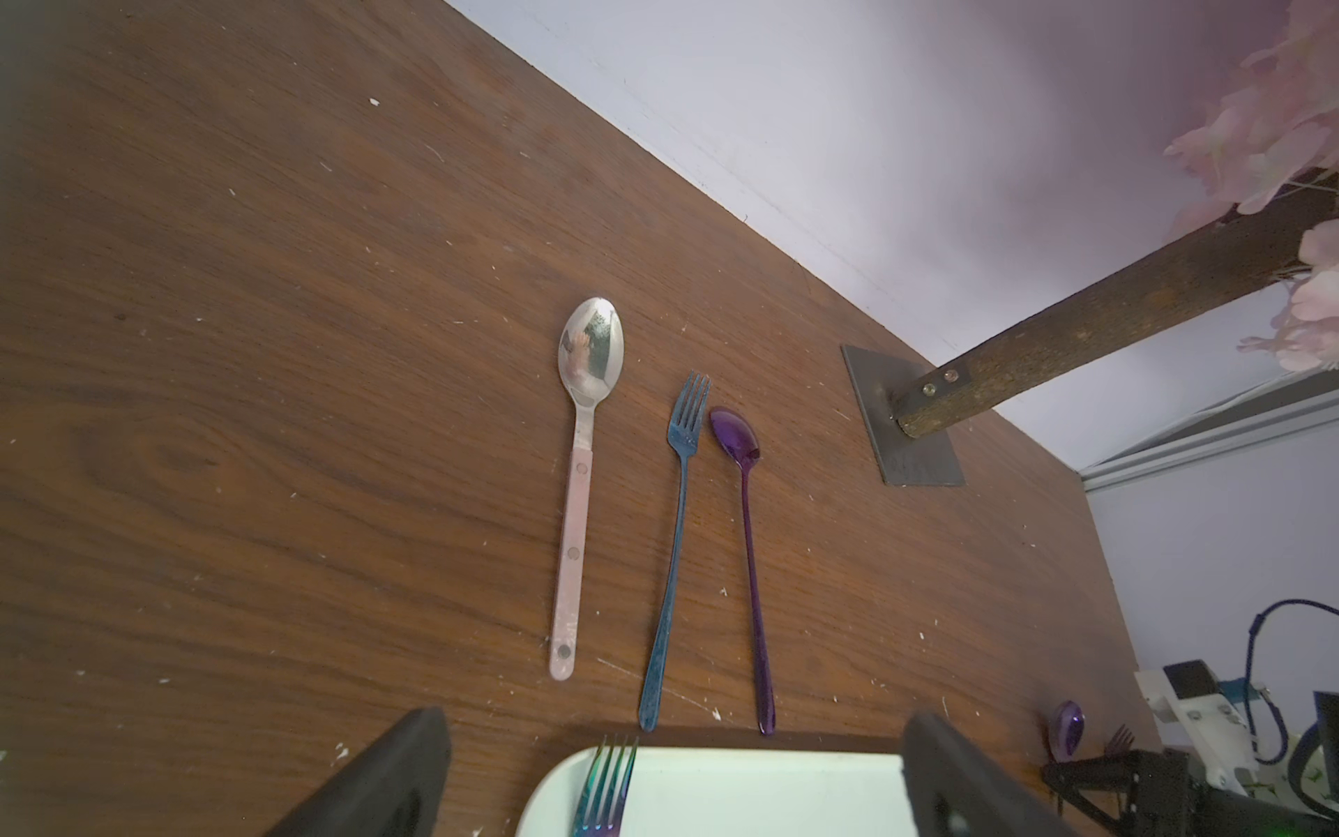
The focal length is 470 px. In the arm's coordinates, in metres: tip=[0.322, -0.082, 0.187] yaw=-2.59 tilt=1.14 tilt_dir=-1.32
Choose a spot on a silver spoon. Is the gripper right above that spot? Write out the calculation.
Silver spoon: pixel (593, 333)
Going straight down, the gripper lands at: (473, 755)
Error right in the picture ≈ 0.016 m
Error up in the picture ≈ 0.219 m
Picture right, in the arm's axes = (cos(yaw), sin(yaw)) = (cos(-2.59), sin(-2.59)) = (-0.852, -0.524)
Picture up, in the arm's axes = (-sin(yaw), cos(yaw)) = (0.524, -0.852)
Move = error right × picture right + error up × picture up = 0.016 × (-0.852, -0.524) + 0.219 × (0.524, -0.852) = (0.101, -0.195) m
Goal = tip + move = (0.322, -0.082) + (0.101, -0.195) = (0.423, -0.277) m
Distance to move = √(0.101² + (-0.195)²) = 0.220 m
Lined up (within 0.02 m)? 0.220 ≥ 0.02, so no
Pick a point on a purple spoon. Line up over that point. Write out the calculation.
Purple spoon: pixel (732, 431)
Going straight down, the gripper lands at: (473, 755)
Error right in the picture ≈ 0.137 m
Error up in the picture ≈ 0.196 m
Picture right, in the arm's axes = (cos(yaw), sin(yaw)) = (cos(-2.59), sin(-2.59)) = (-0.852, -0.524)
Picture up, in the arm's axes = (-sin(yaw), cos(yaw)) = (0.524, -0.852)
Move = error right × picture right + error up × picture up = 0.137 × (-0.852, -0.524) + 0.196 × (0.524, -0.852) = (-0.014, -0.239) m
Goal = tip + move = (0.322, -0.082) + (-0.014, -0.239) = (0.308, -0.321) m
Distance to move = √((-0.014)² + (-0.239)²) = 0.239 m
Lined up to begin with (within 0.02 m)? 0.239 ≥ 0.02, so no
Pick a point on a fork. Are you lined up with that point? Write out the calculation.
Fork: pixel (690, 408)
Going straight down, the gripper lands at: (473, 755)
Error right in the picture ≈ 0.107 m
Error up in the picture ≈ 0.211 m
Picture right, in the arm's axes = (cos(yaw), sin(yaw)) = (cos(-2.59), sin(-2.59)) = (-0.852, -0.524)
Picture up, in the arm's axes = (-sin(yaw), cos(yaw)) = (0.524, -0.852)
Move = error right × picture right + error up × picture up = 0.107 × (-0.852, -0.524) + 0.211 × (0.524, -0.852) = (0.019, -0.236) m
Goal = tip + move = (0.322, -0.082) + (0.019, -0.236) = (0.341, -0.318) m
Distance to move = √(0.019² + (-0.236)²) = 0.237 m
Lined up (within 0.02 m)? 0.237 ≥ 0.02, so no
